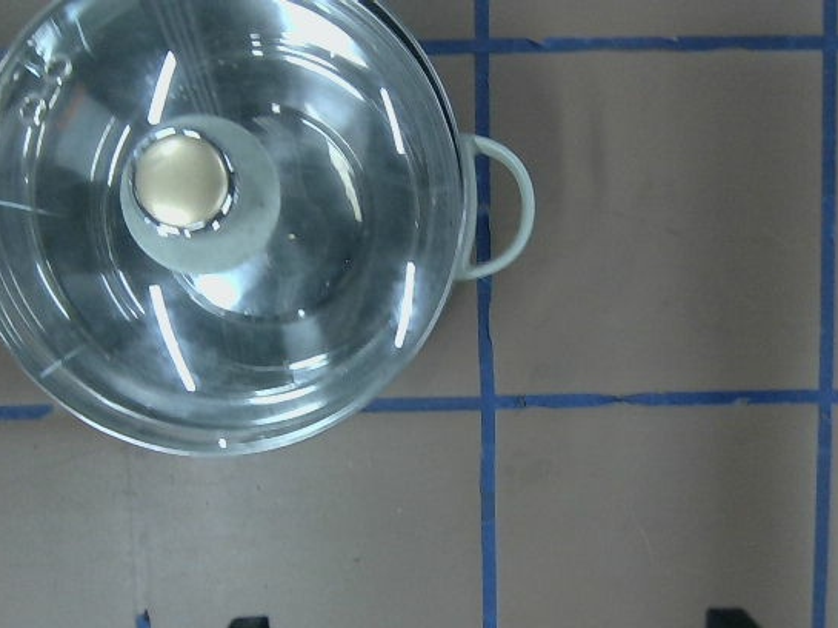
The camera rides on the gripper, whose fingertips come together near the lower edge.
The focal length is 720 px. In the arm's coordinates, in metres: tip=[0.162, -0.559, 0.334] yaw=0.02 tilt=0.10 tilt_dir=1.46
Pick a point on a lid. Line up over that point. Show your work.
Lid: at (217, 223)
Where the gripper would land: (444, 446)
Offset right in the picture ≈ -0.097 m
Offset up in the picture ≈ 0.119 m
Picture right, in the arm's axes = (cos(yaw), sin(yaw)) = (cos(0.02), sin(0.02)) = (1.000, 0.020)
Picture up, in the arm's axes = (-sin(yaw), cos(yaw)) = (-0.020, 1.000)
Move = offset right · picture right + offset up · picture up = -0.097 · (1.000, 0.020) + 0.119 · (-0.020, 1.000) = (-0.099, 0.117) m
New position = tip + move = (0.162, -0.559) + (-0.099, 0.117) = (0.063, -0.442) m
Distance to move = √((-0.099)² + 0.117²) = 0.153 m
Lined up already (within 0.02 m)? 0.153 ≥ 0.02, so no
